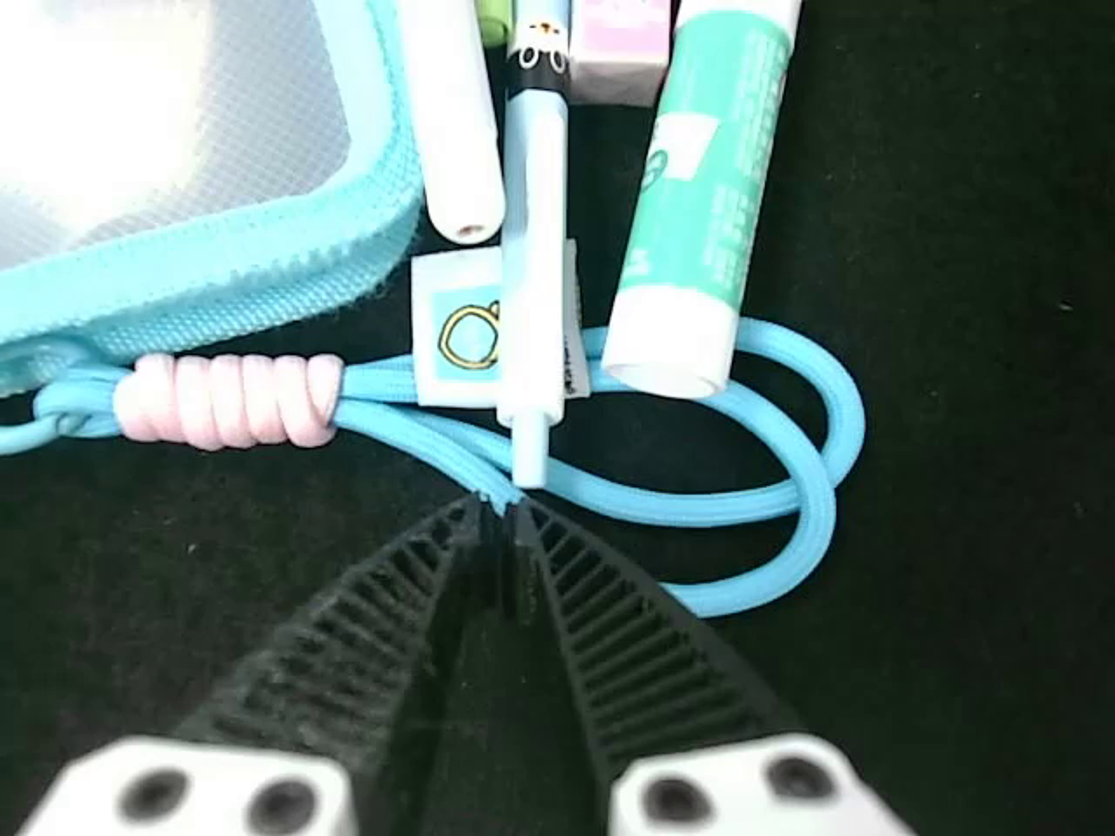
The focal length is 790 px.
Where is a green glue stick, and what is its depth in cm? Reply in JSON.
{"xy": [708, 176], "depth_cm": 12.5}
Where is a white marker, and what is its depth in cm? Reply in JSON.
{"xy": [455, 124], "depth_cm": 11.9}
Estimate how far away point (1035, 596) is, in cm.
14.0
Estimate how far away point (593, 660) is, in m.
0.094
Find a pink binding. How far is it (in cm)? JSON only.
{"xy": [229, 396], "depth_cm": 13.0}
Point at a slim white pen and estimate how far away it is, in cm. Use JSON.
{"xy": [532, 260], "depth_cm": 12.8}
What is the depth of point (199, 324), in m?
0.137
